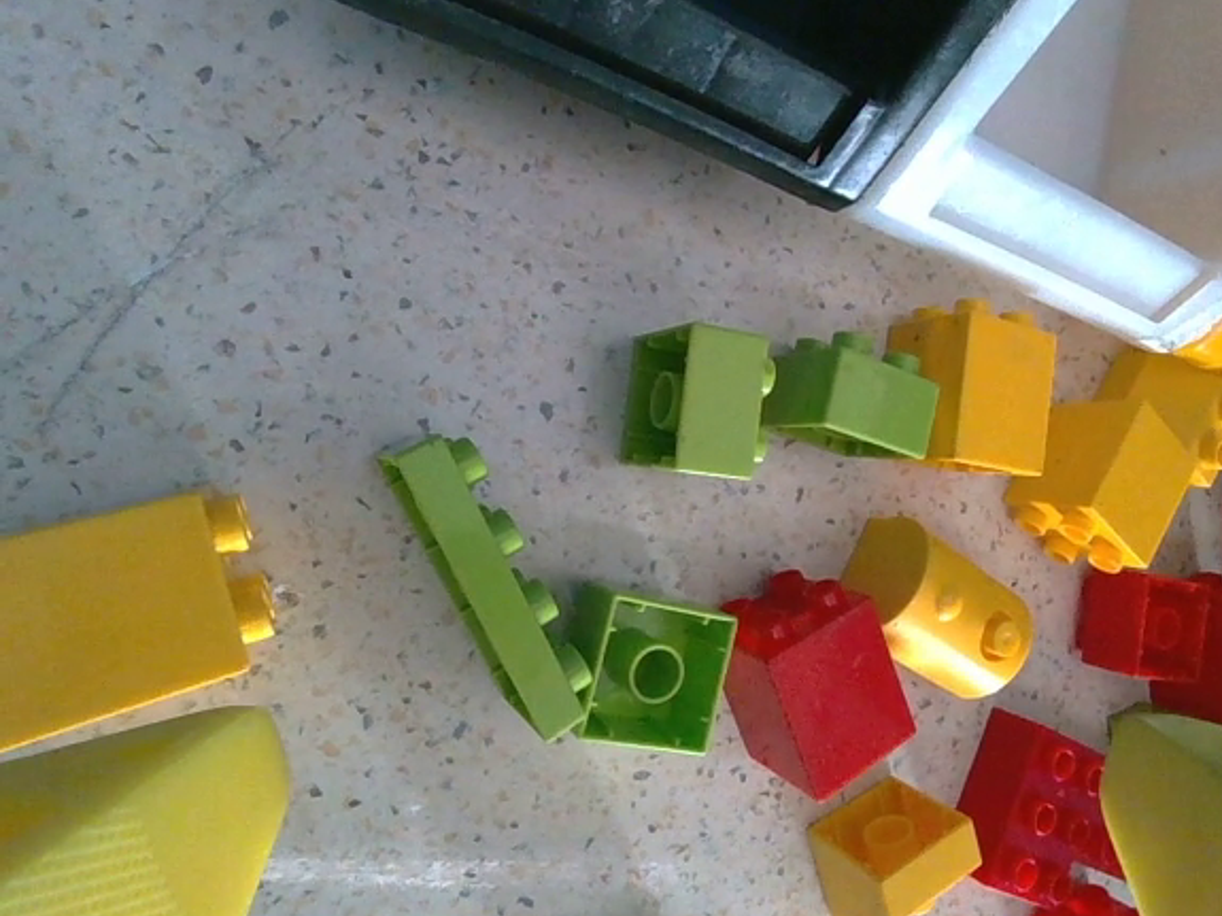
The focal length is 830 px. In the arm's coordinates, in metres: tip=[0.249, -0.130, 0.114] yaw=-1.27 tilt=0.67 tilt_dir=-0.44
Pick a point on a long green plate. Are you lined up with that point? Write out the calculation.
Long green plate: pixel (487, 579)
Spot straight below the gripper: (513, 629)
Gap right in the image ≈ -0.004 m
Gap up in the image ≈ 0.010 m
Image right, in the arm's axes = (cos(yaw), sin(yaw)) = (cos(-1.27), sin(-1.27)) = (0.296, -0.955)
Image up, in the arm's axes = (-sin(yaw), cos(yaw)) = (0.955, 0.296)
Move = gap right · image right + gap up · image up = -0.004 · (0.296, -0.955) + 0.010 · (0.955, 0.296) = (0.008, 0.007) m
Goal = tip + move = (0.249, -0.130) + (0.008, 0.007) = (0.257, -0.123) m
Length of the move = √(0.008² + 0.007²) = 0.011 m
Lined up (within 0.02 m)? 0.011 < 0.02, so yes
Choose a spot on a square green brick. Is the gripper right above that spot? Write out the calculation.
Square green brick: pixel (651, 672)
Spot straight below the gripper: (513, 629)
Gap right in the image ≈ 0.036 m
Gap up in the image ≈ -0.015 m
Image right, in the arm's axes = (cos(yaw), sin(yaw)) = (cos(-1.27), sin(-1.27)) = (0.296, -0.955)
Image up, in the arm's axes = (-sin(yaw), cos(yaw)) = (0.955, 0.296)
Move = gap right · image right + gap up · image up = 0.036 · (0.296, -0.955) + (-0.015) · (0.955, 0.296) = (-0.004, -0.039) m
Goal = tip + move = (0.249, -0.130) + (-0.004, -0.039) = (0.245, -0.169) m
Length of the move = √((-0.004)² + (-0.039)²) = 0.039 m
Lined up (within 0.02 m)? 0.039 ≥ 0.02, so no
